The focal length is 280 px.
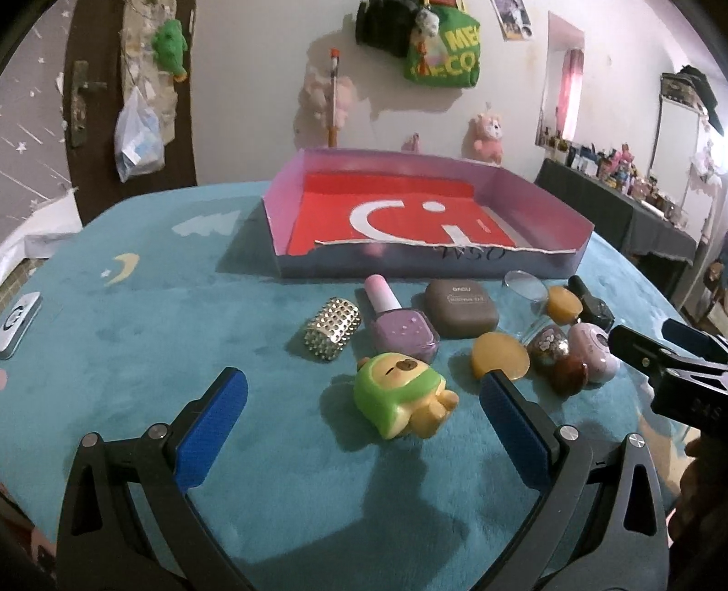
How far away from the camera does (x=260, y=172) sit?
1.197m

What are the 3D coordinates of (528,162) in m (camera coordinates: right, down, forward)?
(0.909, -0.729, 1.240)

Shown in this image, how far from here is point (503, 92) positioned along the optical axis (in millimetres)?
1000

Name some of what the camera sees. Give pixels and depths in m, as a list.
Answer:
- brown case (460, 307): 0.181 m
- studded silver cylinder (332, 328): 0.155 m
- red floor (410, 219): 0.334 m
- purple nail polish bottle (401, 328): 0.161 m

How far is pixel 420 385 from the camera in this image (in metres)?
0.114

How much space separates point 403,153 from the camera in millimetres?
366

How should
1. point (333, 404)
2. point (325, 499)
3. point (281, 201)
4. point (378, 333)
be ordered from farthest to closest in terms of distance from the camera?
point (281, 201) → point (378, 333) → point (333, 404) → point (325, 499)

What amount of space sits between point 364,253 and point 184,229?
0.242m

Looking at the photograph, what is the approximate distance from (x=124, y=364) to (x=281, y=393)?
0.385ft

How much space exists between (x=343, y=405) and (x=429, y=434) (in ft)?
0.161

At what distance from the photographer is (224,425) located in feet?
0.281

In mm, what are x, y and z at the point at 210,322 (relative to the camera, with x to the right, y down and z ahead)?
(-107, 20, 177)

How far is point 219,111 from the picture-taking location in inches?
38.36

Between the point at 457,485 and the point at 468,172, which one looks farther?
the point at 468,172

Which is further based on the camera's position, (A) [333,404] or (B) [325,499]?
(A) [333,404]

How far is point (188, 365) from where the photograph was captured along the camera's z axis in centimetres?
14.6

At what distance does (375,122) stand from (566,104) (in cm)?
112.6

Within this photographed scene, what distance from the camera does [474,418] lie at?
0.444 ft
